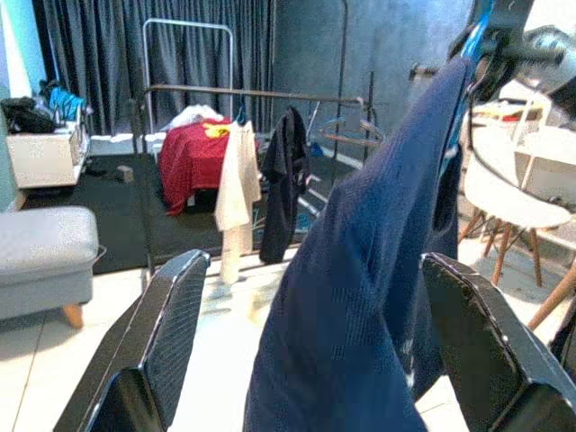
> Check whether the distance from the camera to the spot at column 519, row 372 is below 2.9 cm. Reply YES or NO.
NO
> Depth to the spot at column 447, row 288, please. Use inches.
about 3.7 in
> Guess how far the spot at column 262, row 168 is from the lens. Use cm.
about 116.6 cm
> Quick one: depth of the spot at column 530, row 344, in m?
about 0.070 m
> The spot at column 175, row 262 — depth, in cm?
about 9.4 cm
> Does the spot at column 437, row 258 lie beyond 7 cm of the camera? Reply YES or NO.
YES
